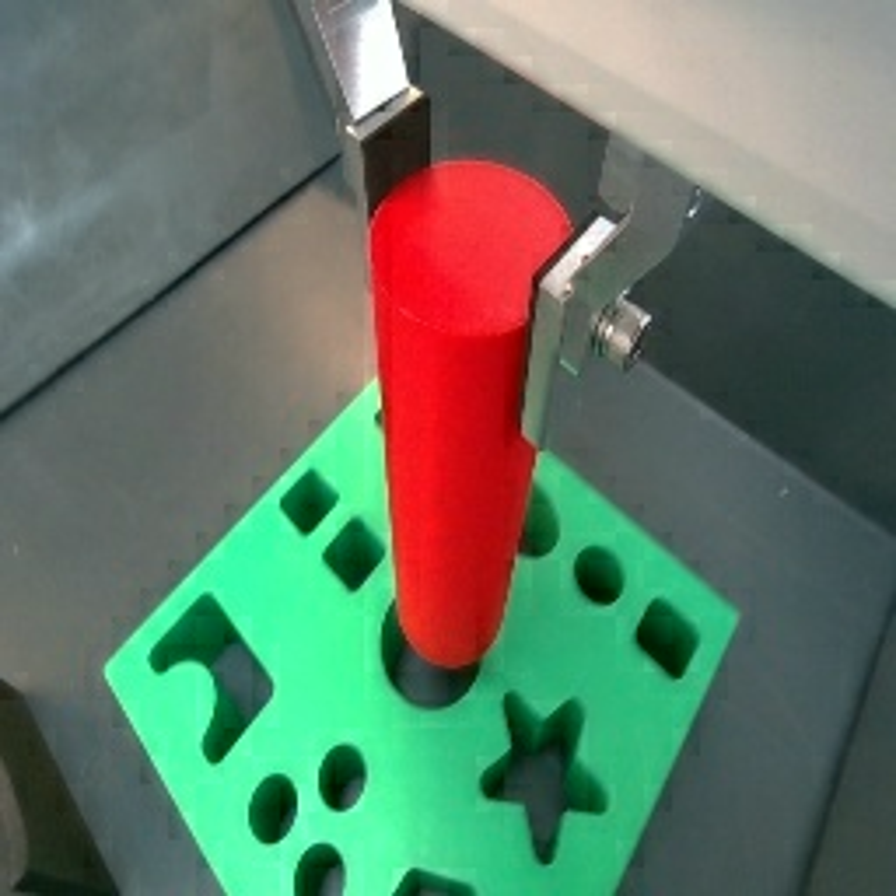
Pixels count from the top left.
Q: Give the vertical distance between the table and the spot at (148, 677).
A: around 49 mm
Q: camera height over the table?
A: around 310 mm
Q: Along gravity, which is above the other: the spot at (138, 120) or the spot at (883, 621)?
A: the spot at (138, 120)
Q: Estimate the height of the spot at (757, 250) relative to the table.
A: around 96 mm
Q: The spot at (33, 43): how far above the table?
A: around 120 mm
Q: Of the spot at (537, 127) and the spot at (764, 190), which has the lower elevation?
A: the spot at (537, 127)
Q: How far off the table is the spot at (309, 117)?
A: around 30 mm
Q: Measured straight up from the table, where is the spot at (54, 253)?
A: around 45 mm
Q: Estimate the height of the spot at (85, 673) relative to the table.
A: around 0 mm
